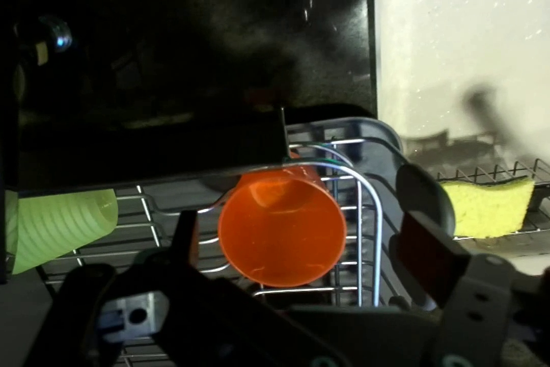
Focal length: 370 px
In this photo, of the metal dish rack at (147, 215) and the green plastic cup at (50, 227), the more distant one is the metal dish rack.
